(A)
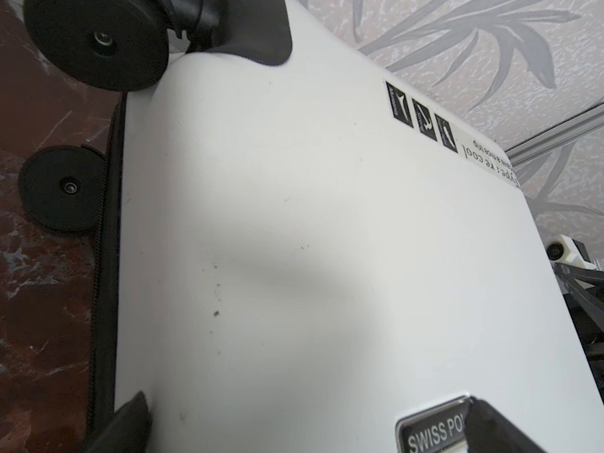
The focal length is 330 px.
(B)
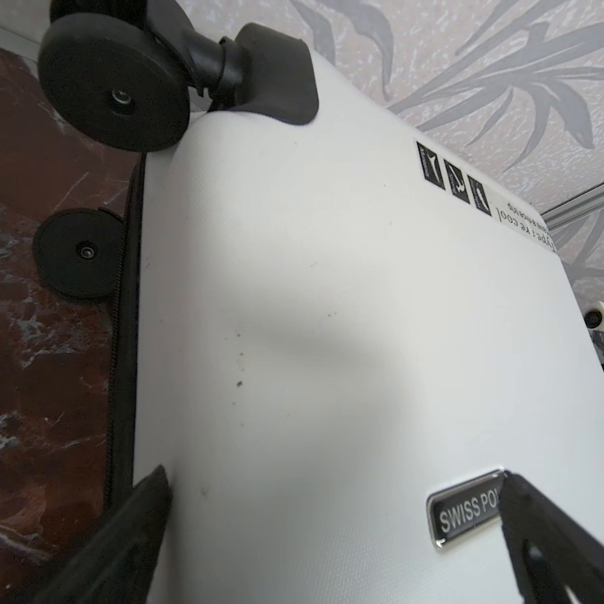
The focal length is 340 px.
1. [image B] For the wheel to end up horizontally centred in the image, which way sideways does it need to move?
right
